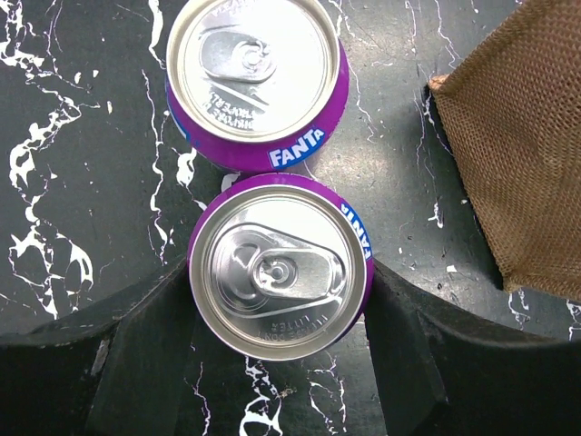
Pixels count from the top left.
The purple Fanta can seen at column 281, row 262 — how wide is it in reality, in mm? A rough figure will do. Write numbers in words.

Fifty-seven millimetres.

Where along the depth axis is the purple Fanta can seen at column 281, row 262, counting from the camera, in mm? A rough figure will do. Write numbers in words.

One hundred five millimetres.

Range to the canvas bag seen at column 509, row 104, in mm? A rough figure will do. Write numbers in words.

One hundred sixty-six millimetres.

